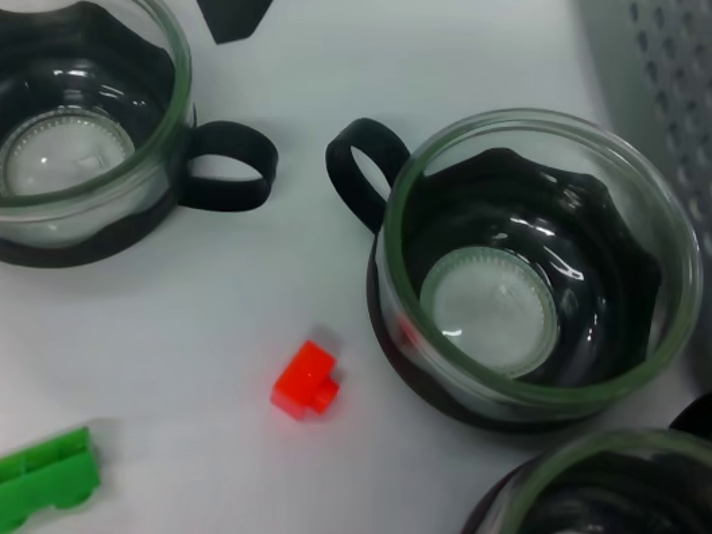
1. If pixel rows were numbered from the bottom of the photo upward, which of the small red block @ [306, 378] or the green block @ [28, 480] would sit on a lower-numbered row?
The green block.
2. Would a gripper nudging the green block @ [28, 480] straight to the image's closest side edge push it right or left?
Left.
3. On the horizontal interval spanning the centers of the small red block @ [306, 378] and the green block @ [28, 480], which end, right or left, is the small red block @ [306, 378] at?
Right.
